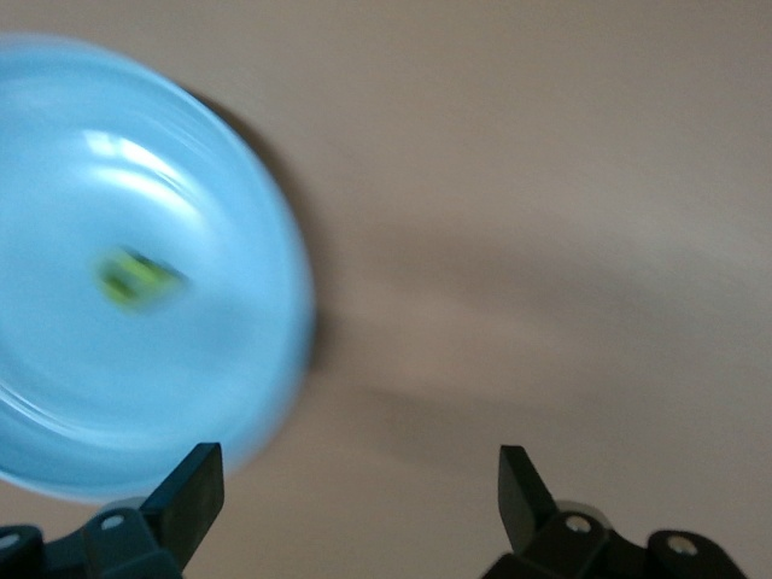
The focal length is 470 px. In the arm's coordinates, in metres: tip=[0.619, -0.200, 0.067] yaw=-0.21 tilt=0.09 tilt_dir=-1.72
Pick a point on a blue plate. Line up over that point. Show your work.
Blue plate: at (157, 306)
Where the gripper would land: (368, 396)
Offset right in the picture: about -0.094 m
Offset up in the picture: about 0.049 m
Picture right, in the arm's axes = (cos(yaw), sin(yaw)) = (cos(-0.21), sin(-0.21)) = (0.978, -0.208)
Picture up, in the arm's axes = (-sin(yaw), cos(yaw)) = (0.208, 0.978)
Move = offset right * picture right + offset up * picture up = -0.094 * (0.978, -0.208) + 0.049 * (0.208, 0.978) = (-0.082, 0.067) m
New position = tip + move = (0.619, -0.200) + (-0.082, 0.067) = (0.537, -0.133) m
Distance to move = sqrt((-0.082)^2 + 0.067^2) = 0.106 m
Lined up before the move (within 0.02 m)? 0.106 >= 0.02, so no
